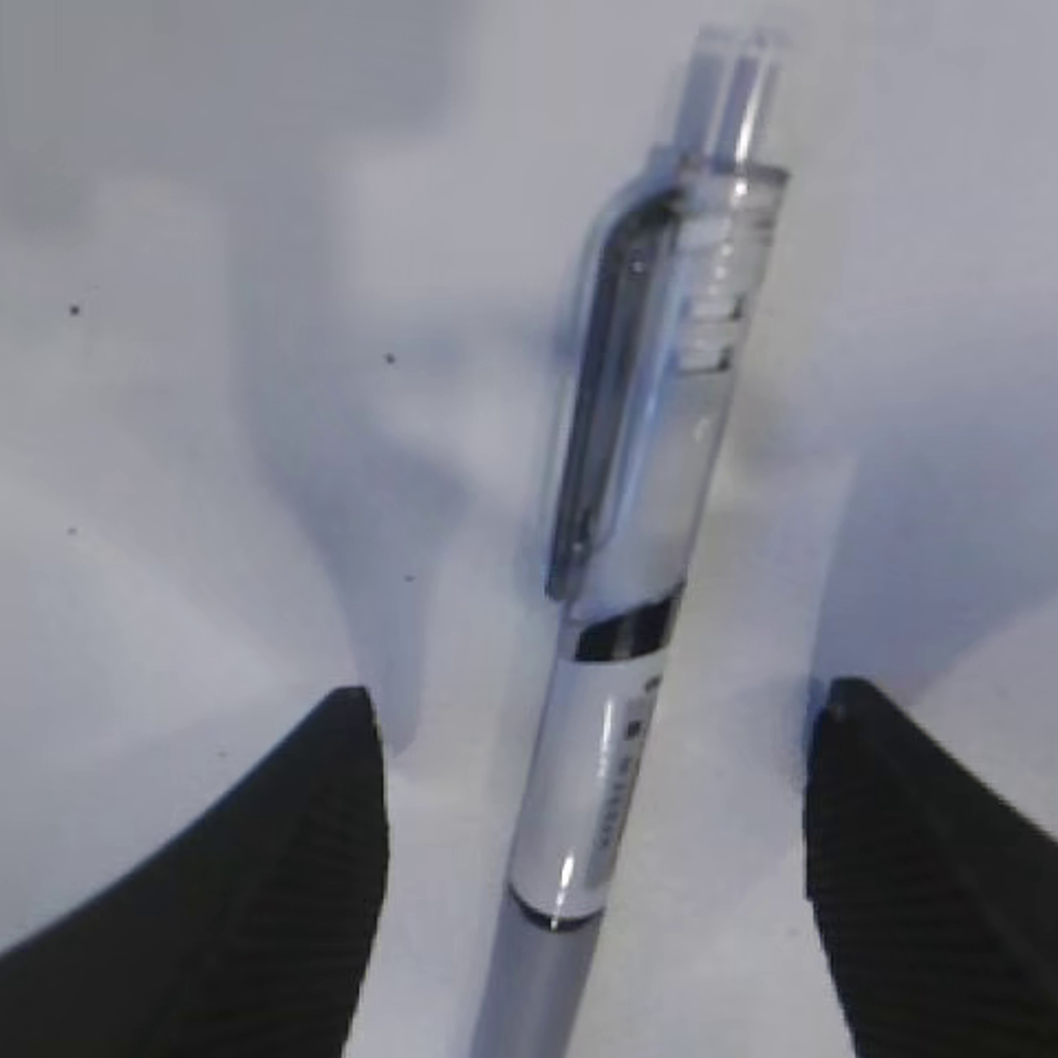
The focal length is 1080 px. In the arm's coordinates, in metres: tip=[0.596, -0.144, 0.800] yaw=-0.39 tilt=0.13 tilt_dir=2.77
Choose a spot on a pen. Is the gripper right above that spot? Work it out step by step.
Pen: pixel (677, 274)
Going straight down, the gripper lands at: (586, 712)
Offset right in the picture: about 0.009 m
Offset up in the picture: about 0.050 m
Picture right, in the arm's axes = (cos(yaw), sin(yaw)) = (cos(-0.39), sin(-0.39)) = (0.925, -0.380)
Picture up, in the arm's axes = (-sin(yaw), cos(yaw)) = (0.380, 0.925)
Move = offset right * picture right + offset up * picture up = 0.009 * (0.925, -0.380) + 0.050 * (0.380, 0.925) = (0.027, 0.043) m
Target = tip + move = (0.596, -0.144) + (0.027, 0.043) = (0.623, -0.101) m
Distance to move = sqrt(0.027^2 + 0.043^2) = 0.051 m
Lined up (within 0.02 m)? 0.051 >= 0.02, so no
